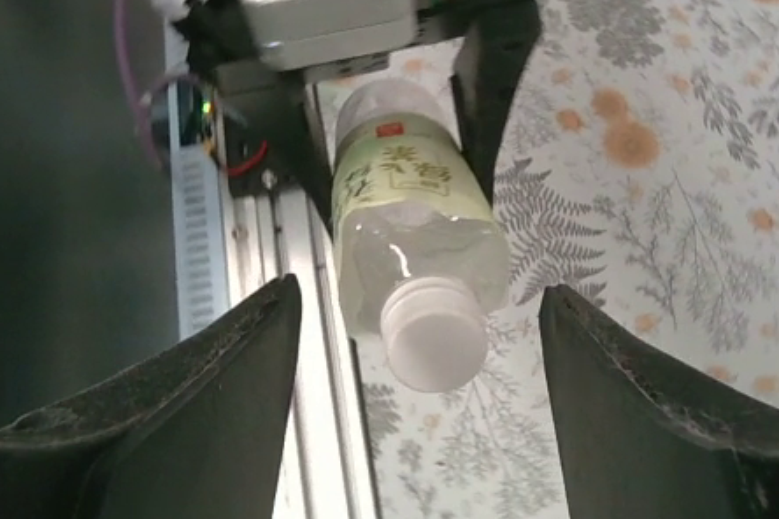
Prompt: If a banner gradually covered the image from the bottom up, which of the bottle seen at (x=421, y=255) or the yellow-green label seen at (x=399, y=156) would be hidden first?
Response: the bottle

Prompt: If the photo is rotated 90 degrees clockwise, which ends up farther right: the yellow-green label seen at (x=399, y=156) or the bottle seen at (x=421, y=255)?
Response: the yellow-green label

